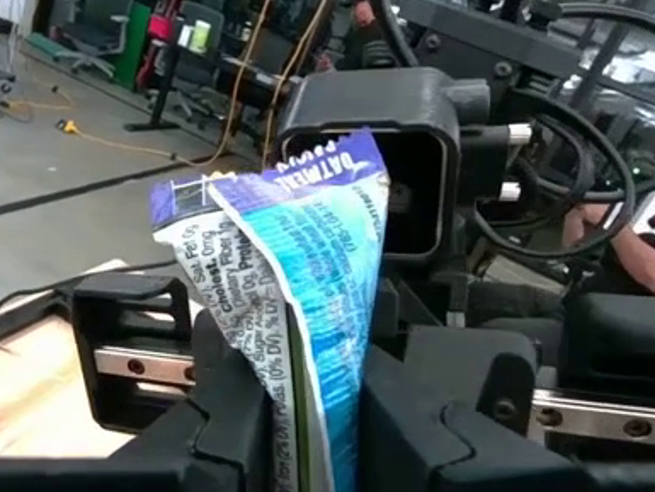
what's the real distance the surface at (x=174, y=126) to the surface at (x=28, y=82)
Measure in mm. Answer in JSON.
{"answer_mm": 1392}
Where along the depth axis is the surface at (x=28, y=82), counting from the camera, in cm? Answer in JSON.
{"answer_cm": 475.9}
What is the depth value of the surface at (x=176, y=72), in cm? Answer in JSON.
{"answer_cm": 509.5}
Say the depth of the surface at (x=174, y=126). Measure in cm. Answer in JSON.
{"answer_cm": 534.1}
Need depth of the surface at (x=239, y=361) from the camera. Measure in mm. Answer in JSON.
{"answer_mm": 85}
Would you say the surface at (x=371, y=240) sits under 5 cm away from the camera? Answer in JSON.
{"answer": false}
